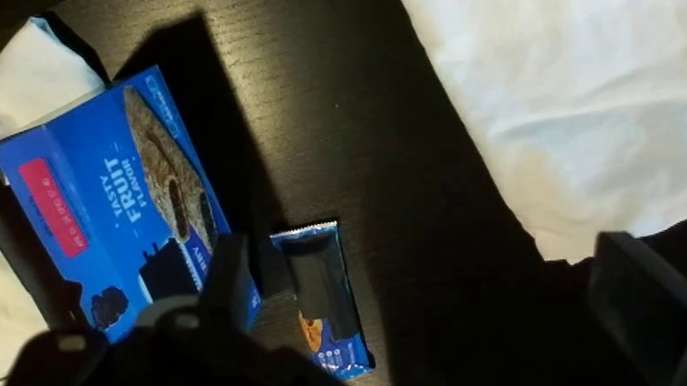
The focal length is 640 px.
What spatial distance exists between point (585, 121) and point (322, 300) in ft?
0.762

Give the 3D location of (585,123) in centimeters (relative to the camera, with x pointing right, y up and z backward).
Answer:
(15.1, 4.4, -41.3)

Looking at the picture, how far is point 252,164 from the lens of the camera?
0.464 m

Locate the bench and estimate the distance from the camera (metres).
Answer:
[343, 95], 0.438 metres

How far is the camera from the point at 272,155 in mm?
461

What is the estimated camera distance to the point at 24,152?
11.73 inches

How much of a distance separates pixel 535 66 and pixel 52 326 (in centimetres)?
31.9

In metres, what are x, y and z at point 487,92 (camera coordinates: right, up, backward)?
(0.091, 0.065, -0.415)

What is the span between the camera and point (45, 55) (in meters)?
0.419

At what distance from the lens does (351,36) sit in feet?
1.381

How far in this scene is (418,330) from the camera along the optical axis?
0.510m

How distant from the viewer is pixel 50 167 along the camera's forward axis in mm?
306

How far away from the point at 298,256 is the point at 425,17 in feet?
0.660

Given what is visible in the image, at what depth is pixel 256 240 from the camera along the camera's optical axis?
490mm

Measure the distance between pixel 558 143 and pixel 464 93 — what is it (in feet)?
0.219

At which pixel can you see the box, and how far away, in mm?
[116, 189], 347 mm

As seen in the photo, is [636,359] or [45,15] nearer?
[636,359]

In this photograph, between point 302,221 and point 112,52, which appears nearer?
point 112,52

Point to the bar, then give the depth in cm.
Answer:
(323, 297), 50.5 cm

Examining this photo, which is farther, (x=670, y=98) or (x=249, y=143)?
(x=249, y=143)
